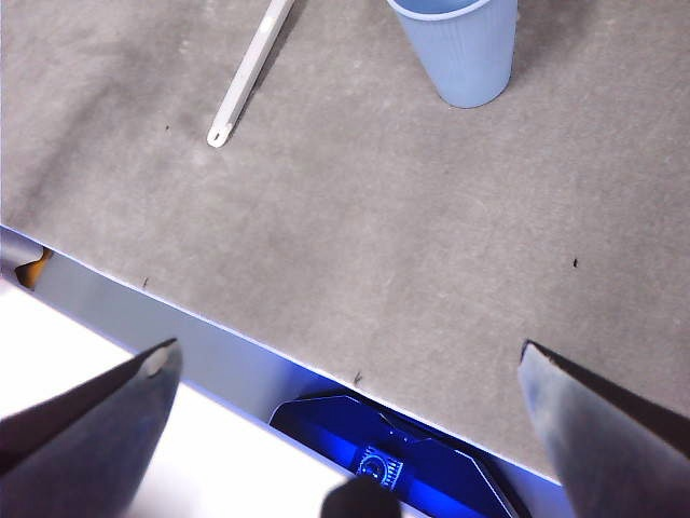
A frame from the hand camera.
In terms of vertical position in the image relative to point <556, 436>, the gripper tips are further up.
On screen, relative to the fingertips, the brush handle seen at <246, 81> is higher.
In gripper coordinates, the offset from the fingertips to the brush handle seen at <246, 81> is 3.8 inches left, 2.4 inches up and 13.8 inches forward.
